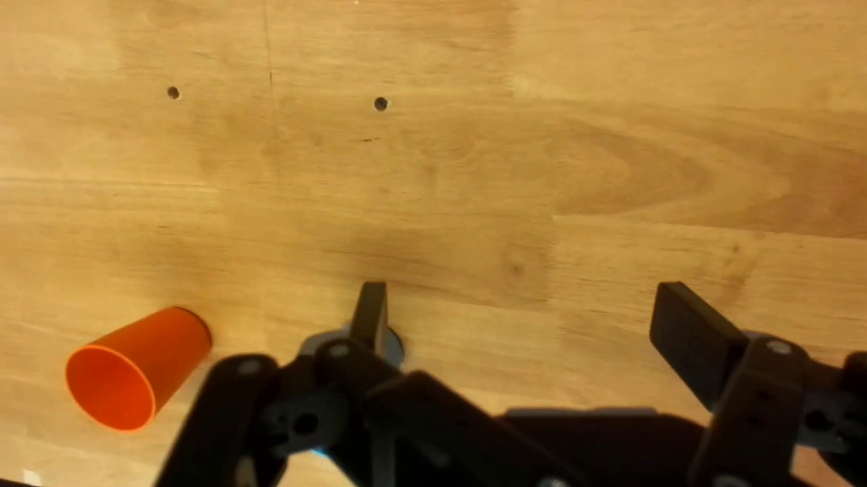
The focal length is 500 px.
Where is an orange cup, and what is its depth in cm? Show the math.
Pixel: (143, 366)
Opposite edges: (106, 335), (173, 392)
Apparent size = √((173 - 106)² + (392 - 335)²) = 88 px
True size ≈ 6.5 cm
Distance = focal length · true size / apparent size = 500 · 6.5 / 88 = 36.9 cm
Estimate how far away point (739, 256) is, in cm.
32.7
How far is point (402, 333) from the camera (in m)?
0.401
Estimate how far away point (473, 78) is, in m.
0.324
